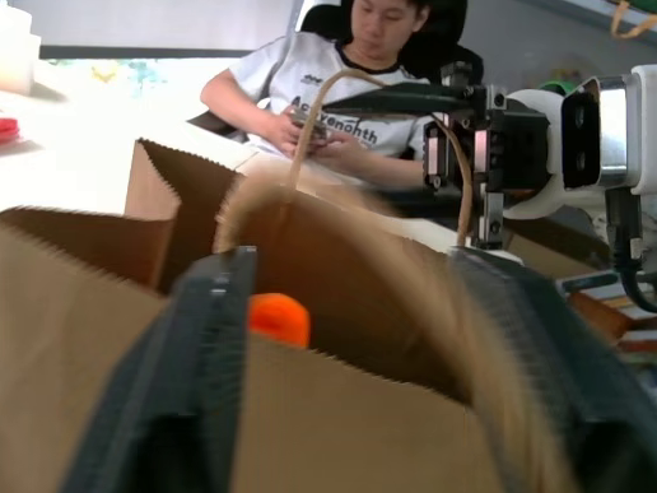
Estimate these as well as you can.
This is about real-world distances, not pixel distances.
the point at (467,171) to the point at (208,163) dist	5.1 inches.
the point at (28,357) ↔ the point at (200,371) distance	3.8 inches.
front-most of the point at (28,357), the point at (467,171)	The point at (28,357).
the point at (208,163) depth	7.6 inches.
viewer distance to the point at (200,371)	2.5 inches.
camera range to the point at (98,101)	27.6 inches.
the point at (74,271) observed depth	4.7 inches.
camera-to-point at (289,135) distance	39.4 inches.
